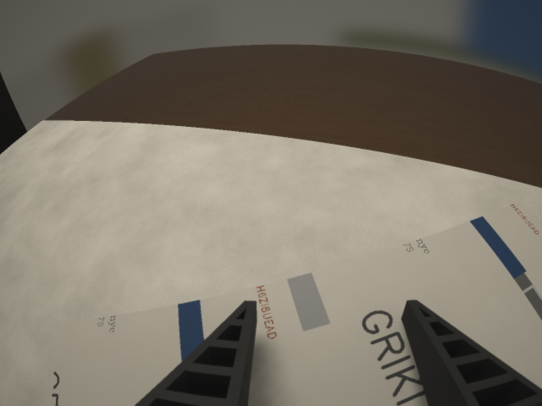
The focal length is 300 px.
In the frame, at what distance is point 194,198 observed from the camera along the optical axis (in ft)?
0.642

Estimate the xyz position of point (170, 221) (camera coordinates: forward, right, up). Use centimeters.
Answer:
(18.3, -6.4, -1.1)

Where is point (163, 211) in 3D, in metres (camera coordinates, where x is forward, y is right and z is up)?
(0.190, -0.071, -0.006)

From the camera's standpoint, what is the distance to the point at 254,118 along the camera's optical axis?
228.3cm

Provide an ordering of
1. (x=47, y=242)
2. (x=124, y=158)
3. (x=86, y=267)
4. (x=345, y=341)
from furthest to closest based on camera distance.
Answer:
(x=124, y=158), (x=47, y=242), (x=86, y=267), (x=345, y=341)

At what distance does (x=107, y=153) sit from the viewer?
0.266m

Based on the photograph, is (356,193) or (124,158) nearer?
(356,193)

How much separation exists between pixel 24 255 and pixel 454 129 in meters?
2.376

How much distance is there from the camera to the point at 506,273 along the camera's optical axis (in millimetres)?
118

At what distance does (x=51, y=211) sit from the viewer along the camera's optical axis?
0.692 ft

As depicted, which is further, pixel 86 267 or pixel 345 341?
pixel 86 267

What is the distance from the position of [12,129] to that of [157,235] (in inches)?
24.86

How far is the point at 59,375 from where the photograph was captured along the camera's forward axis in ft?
0.357

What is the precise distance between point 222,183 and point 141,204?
6.1 cm

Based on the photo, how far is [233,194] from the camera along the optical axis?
0.194m

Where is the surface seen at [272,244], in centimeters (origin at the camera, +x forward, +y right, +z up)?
(15.9, 0.1, -2.2)

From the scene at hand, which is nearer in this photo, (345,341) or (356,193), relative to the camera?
(345,341)

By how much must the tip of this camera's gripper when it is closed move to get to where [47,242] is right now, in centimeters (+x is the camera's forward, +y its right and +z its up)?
(6.9, -19.7, 1.5)

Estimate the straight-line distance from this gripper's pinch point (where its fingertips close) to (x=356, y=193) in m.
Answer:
0.087

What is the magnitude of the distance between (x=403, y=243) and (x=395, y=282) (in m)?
0.027

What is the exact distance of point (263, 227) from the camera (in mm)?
169

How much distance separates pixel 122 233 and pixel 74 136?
0.759ft

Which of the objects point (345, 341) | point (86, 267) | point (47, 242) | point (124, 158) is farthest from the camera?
point (124, 158)

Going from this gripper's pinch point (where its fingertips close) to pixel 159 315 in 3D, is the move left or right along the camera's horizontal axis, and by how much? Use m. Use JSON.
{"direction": "left", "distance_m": 0.080}

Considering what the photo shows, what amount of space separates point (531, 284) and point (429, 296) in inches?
2.45

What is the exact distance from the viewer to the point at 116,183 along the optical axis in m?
0.223
